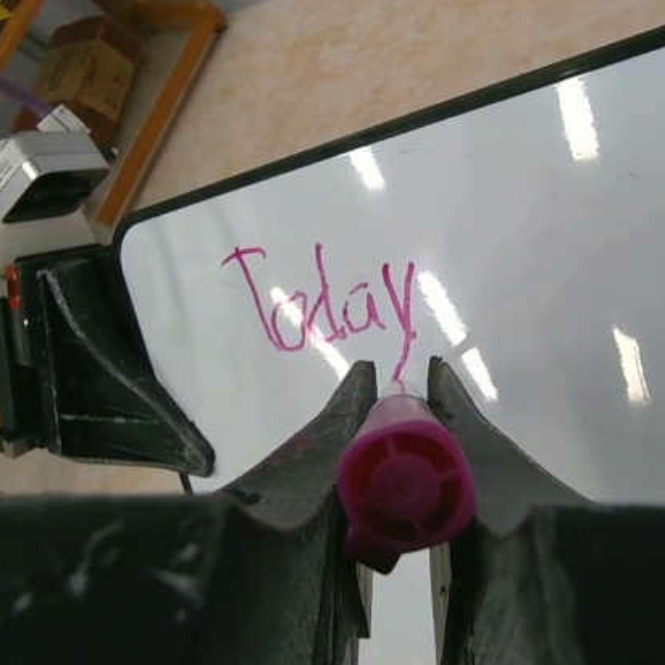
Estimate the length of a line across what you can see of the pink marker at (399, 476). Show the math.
True size ≈ 1.4 cm
Edge pixels: (343, 506), (459, 445)
Size in the image = √((459 − 343)² + (506 − 445)²) = 131 px
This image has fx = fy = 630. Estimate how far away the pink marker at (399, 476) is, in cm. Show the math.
Distance = focal length × true size ÷ size in the image = 630 × 1.4 ÷ 131 = 6.7 cm
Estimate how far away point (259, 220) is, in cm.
25.7
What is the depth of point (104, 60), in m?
0.680
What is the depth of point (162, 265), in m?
0.289
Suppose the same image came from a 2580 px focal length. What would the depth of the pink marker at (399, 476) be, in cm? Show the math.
Distance = focal length × true size ÷ size in the image = 2580 × 1.4 ÷ 131 = 27.6 cm
